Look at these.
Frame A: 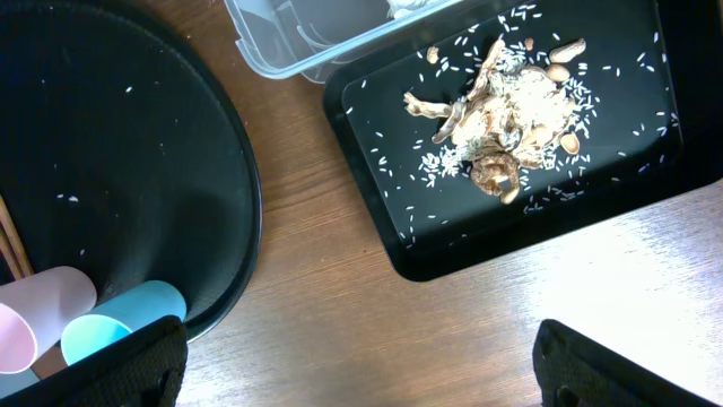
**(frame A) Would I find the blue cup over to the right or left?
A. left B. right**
A. left

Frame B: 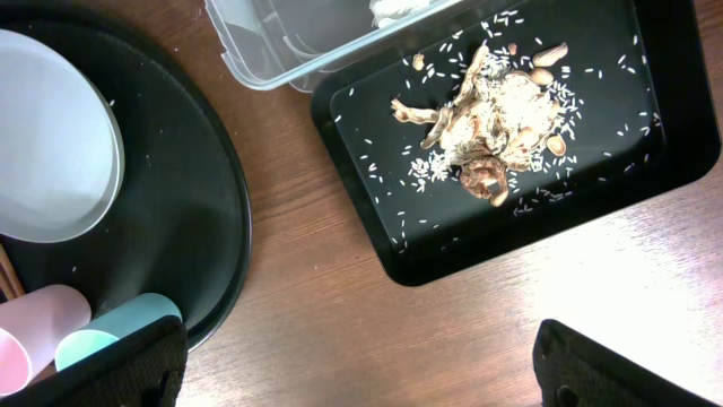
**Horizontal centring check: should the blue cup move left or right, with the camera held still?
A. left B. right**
B. right

